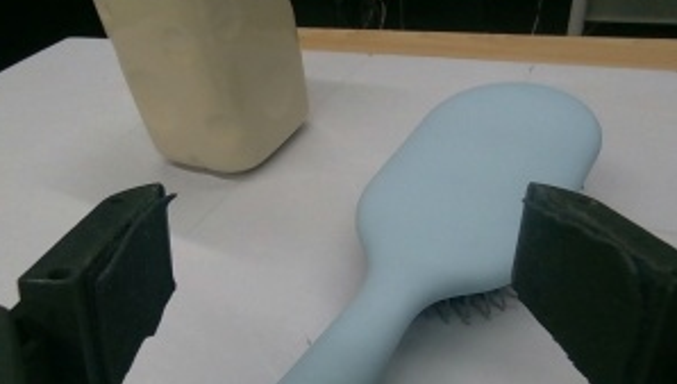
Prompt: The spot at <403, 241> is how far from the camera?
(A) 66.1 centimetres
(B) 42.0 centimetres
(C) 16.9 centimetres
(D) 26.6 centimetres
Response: C

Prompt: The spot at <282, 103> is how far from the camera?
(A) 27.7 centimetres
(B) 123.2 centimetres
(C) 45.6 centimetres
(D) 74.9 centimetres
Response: A

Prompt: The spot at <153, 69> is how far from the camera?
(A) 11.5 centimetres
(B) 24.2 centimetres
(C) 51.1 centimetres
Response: B

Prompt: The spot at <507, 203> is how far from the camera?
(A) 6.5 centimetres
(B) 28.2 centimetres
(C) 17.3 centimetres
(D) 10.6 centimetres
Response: C

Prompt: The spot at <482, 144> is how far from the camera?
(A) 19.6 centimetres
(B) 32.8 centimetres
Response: A

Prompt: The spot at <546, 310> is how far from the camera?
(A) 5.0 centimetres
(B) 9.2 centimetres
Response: B

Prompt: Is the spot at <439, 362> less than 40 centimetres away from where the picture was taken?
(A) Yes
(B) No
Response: A

